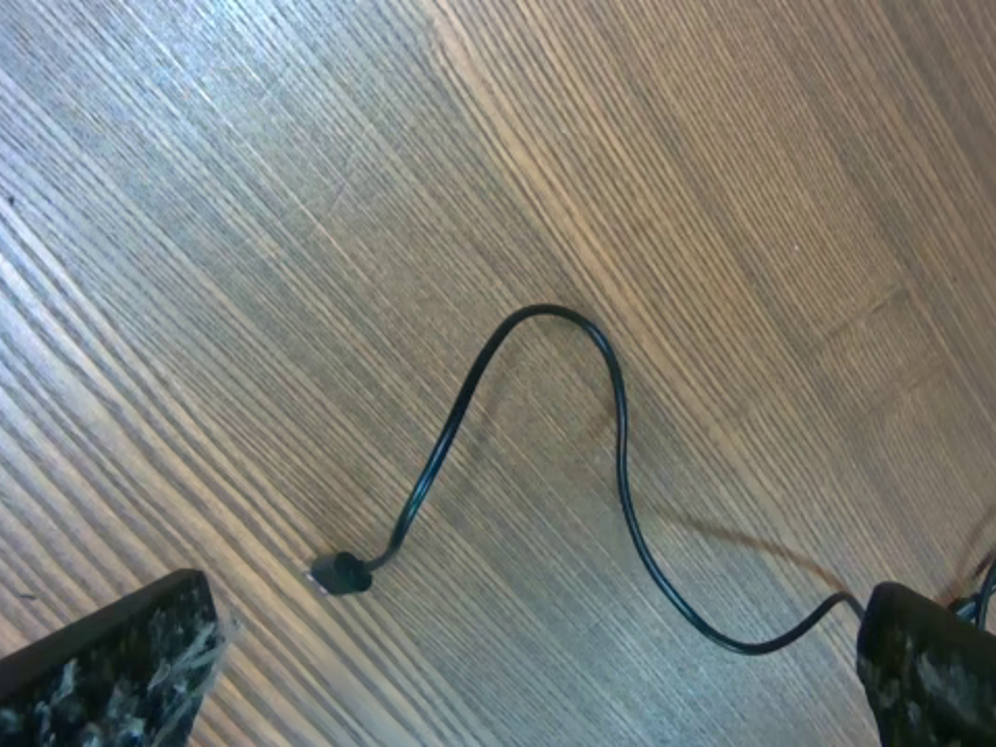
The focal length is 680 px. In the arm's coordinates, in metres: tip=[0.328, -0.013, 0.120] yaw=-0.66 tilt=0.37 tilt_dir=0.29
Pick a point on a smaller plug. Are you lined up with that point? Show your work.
Smaller plug: at (341, 573)
Where the gripper would land: (455, 416)
Error right in the image ≈ -0.039 m
Error up in the image ≈ -0.053 m
Image right, in the arm's axes = (cos(yaw), sin(yaw)) = (cos(-0.66), sin(-0.66)) = (0.790, -0.613)
Image up, in the arm's axes = (-sin(yaw), cos(yaw)) = (0.613, 0.790)
Move = error right × image right + error up × image up = -0.039 × (0.790, -0.613) + (-0.053) × (0.613, 0.790) = (-0.063, -0.018) m
New position = tip + move = (0.328, -0.013) + (-0.063, -0.018) = (0.265, -0.031) m
Length of the move = √((-0.063)² + (-0.018)²) = 0.066 m
Lined up (within 0.02 m)? 0.066 ≥ 0.02, so no
